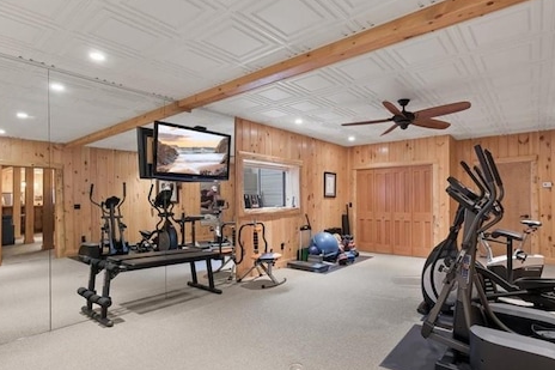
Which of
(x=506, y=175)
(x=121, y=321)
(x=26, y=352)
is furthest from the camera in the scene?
(x=506, y=175)

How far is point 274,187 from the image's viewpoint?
6.91m

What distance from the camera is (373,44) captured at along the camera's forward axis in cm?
271

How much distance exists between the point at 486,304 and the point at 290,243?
4.53m

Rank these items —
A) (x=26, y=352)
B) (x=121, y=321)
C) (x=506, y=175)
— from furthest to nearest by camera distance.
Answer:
(x=506, y=175), (x=121, y=321), (x=26, y=352)

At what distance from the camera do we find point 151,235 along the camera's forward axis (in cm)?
463

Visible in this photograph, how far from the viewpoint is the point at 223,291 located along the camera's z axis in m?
4.85

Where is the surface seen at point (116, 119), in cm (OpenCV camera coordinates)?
(-220, -91, 470)

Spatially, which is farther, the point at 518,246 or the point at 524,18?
the point at 518,246

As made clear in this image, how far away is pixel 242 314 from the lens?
3.84 meters

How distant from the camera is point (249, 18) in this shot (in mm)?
2636

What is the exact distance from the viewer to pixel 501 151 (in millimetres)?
6792

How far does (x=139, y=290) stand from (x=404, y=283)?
159 inches

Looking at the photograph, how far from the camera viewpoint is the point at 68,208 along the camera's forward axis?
4.14 metres

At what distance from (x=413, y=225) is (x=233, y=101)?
5.12m

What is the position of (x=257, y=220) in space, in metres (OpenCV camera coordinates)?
(-0.34, 0.67, 5.98)

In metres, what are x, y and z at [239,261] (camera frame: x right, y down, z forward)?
(-0.61, 1.30, 5.50)

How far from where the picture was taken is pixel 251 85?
3852 mm

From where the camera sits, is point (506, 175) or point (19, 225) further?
point (506, 175)

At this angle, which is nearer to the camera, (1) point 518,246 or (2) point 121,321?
(2) point 121,321

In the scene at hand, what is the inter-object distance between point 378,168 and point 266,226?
3576mm

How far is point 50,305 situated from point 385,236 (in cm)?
663

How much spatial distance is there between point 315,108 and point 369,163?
3.61 metres
